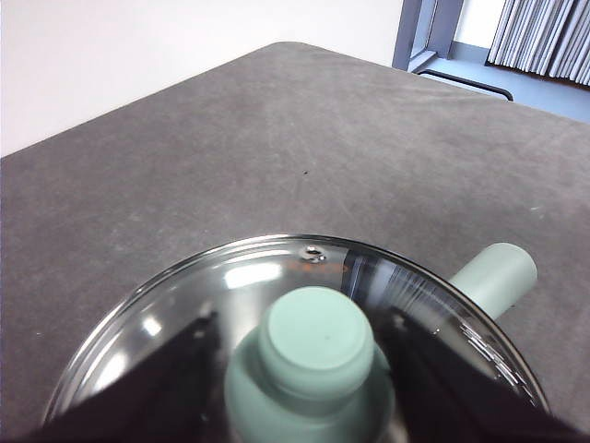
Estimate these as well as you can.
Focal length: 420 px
(1) What's farther from the viewpoint: pixel <232, 425> or pixel <379, 287>?
Solution: pixel <379, 287>
(2) Please tell me whether pixel <122, 43> or pixel <490, 207> is farther from the camera.
Solution: pixel <122, 43>
(3) Which one is farther, camera-wise: pixel <473, 134> or pixel <532, 212>?
Solution: pixel <473, 134>
(4) what's the real distance pixel <473, 134> to pixel <232, 425>
Measure in centimetres.
Solution: roughly 57.1 cm
(5) camera to pixel <504, 397> distance pls
Measure in centimetres.
Solution: roughly 7.5 cm
(6) Using depth, how far is pixel <504, 397> from pixel <532, 212> in centimetres?
Solution: roughly 44.6 cm
